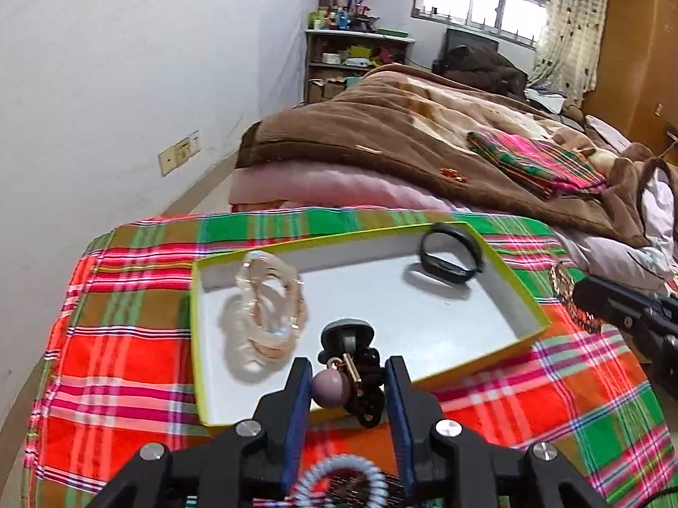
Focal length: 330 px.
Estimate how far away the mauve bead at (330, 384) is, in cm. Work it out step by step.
Actual span ≈ 1.4 cm
Opposite edges: (330, 368), (330, 408)
Span in the image = 408 - 368 = 40 px
Depth = focal length · actual span / span in the image = 330 · 1.4 / 40 = 11.5 cm
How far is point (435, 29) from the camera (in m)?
1.87
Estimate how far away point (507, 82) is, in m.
1.77
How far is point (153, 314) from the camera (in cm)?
24.7
